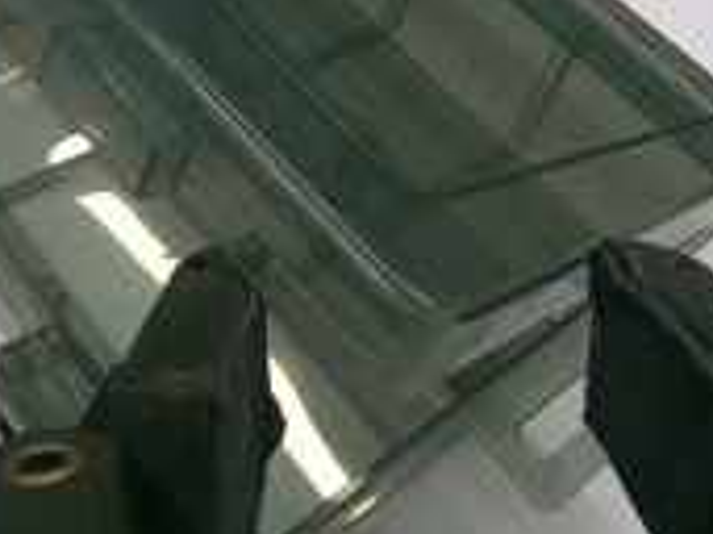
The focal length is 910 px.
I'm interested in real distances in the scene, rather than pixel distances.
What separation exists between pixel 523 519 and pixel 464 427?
0.059 meters

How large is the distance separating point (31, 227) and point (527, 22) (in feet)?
0.385

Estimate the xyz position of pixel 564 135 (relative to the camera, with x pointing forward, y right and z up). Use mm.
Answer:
(209, 48, 30)

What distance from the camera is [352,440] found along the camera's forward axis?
0.168 m

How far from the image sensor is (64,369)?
0.121 m

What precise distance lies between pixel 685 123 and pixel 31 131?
5.49 inches

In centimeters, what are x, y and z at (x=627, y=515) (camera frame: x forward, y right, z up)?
(17.7, 5.3, -4.8)

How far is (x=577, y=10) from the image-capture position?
0.643ft

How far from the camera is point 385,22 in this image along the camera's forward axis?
234 millimetres

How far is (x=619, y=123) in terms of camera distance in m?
0.198

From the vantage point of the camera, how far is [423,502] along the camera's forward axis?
169 millimetres

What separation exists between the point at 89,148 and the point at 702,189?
12.7cm

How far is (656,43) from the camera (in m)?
0.191

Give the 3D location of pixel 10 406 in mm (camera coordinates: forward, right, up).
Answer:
(129, -49, -20)

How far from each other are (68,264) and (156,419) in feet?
0.390

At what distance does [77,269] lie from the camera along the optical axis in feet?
0.591

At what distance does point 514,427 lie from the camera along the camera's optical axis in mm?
141

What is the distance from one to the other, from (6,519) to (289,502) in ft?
0.334
